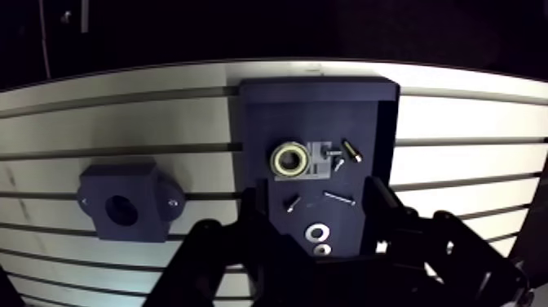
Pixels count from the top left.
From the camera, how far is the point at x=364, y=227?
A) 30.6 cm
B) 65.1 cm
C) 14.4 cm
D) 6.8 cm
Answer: A
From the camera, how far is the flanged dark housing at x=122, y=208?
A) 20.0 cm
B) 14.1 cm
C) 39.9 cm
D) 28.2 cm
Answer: D
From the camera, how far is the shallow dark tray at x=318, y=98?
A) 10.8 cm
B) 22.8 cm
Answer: B
